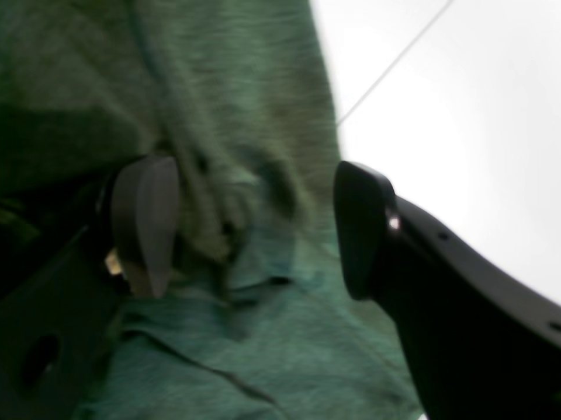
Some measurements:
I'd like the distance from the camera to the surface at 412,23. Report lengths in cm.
approx. 15.5 cm
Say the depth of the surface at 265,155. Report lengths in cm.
approx. 12.3 cm
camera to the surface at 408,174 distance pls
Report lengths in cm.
approx. 18.3 cm
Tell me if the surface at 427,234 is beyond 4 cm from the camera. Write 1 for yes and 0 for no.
1
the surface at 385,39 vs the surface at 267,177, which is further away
the surface at 385,39
